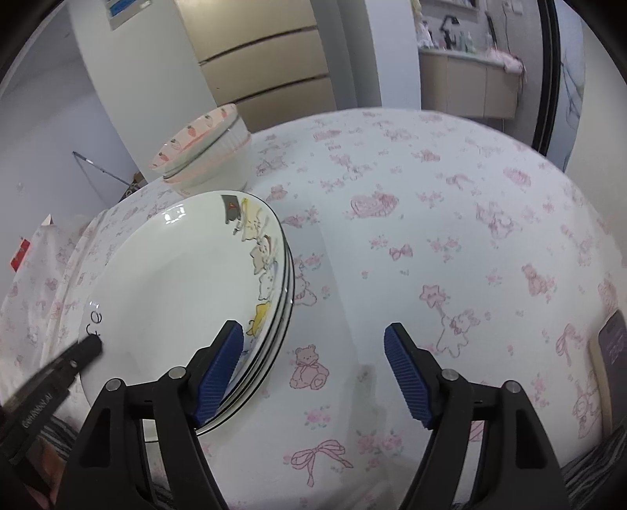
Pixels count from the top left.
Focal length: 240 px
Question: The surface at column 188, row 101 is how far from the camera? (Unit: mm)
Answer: The camera is 1146 millimetres from the surface at column 188, row 101.

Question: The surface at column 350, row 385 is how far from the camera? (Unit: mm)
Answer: The camera is 125 millimetres from the surface at column 350, row 385.

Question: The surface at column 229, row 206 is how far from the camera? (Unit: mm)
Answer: The camera is 192 millimetres from the surface at column 229, row 206.

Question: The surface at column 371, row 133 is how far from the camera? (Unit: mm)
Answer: The camera is 320 millimetres from the surface at column 371, row 133.

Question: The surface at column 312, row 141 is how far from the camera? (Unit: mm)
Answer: The camera is 335 millimetres from the surface at column 312, row 141.

